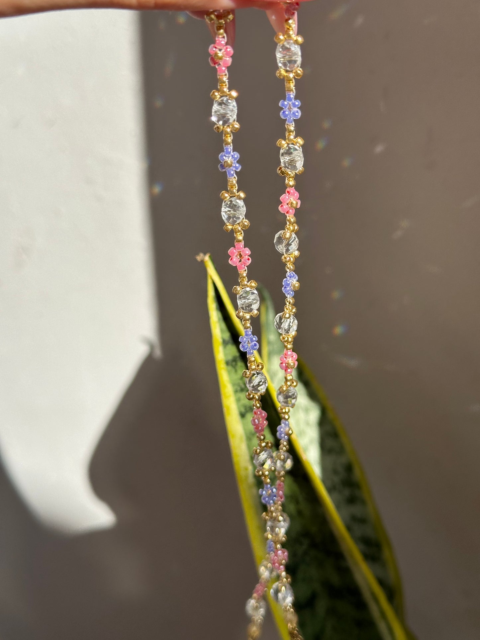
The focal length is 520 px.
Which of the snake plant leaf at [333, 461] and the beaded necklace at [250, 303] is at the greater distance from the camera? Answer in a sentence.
Given the snake plant leaf at [333, 461] and the beaded necklace at [250, 303], the farther one from the lens is the snake plant leaf.
